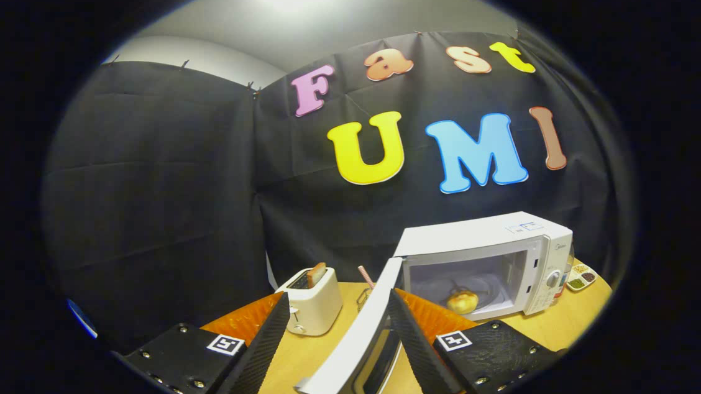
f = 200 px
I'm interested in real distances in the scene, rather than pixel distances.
dist point <267, 122> to point <315, 320> = 106 centimeters
distance from camera to point <267, 122> = 98 centimeters
closer one (point <330, 125>, point <181, 191>) = Point <181, 191>
